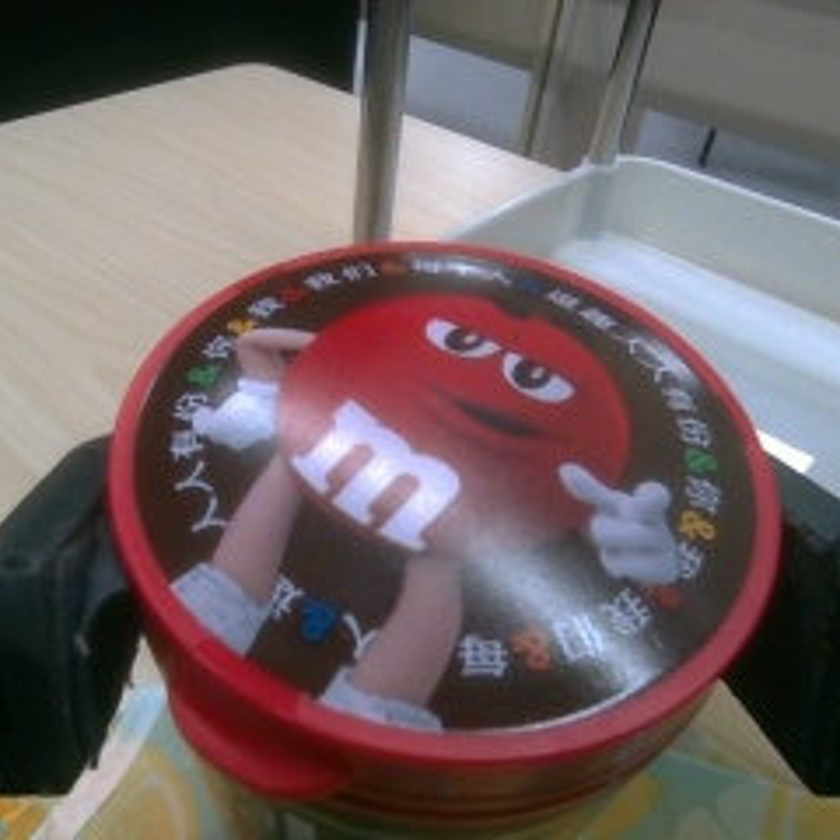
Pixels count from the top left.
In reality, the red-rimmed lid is 6 cm wide.
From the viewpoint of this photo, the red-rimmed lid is 7 cm away.
